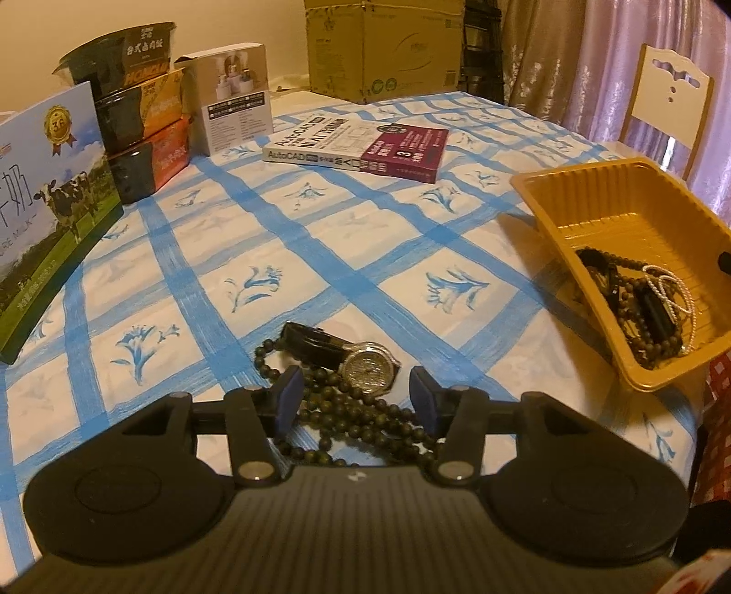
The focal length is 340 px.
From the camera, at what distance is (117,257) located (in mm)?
307

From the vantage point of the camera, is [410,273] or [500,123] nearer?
[410,273]

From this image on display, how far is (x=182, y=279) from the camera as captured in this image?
27.9cm

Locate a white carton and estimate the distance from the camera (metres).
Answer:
(233, 96), 0.474 metres

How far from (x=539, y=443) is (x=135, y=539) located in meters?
0.08

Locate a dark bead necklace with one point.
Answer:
[366, 423]

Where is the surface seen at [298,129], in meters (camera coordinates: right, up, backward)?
(-0.096, 0.263, -0.517)

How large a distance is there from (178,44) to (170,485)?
3.874 ft

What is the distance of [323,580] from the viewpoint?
0.113ft

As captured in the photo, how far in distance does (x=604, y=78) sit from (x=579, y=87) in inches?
5.89

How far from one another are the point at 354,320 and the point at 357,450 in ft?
0.32

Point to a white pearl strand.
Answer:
[672, 293]

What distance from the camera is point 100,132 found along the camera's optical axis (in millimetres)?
304

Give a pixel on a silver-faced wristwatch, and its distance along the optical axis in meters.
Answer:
(366, 371), 0.200 meters

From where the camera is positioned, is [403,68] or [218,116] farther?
[403,68]

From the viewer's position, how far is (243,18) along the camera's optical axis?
0.82m

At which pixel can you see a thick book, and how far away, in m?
(361, 149), 0.450 m

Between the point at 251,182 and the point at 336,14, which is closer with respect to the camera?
the point at 251,182

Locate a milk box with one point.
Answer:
(46, 206)

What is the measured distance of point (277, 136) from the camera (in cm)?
54.2

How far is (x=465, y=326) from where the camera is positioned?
0.24m

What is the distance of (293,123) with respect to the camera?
0.63m

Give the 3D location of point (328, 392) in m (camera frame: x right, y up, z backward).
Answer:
(-0.016, -0.059, -0.189)
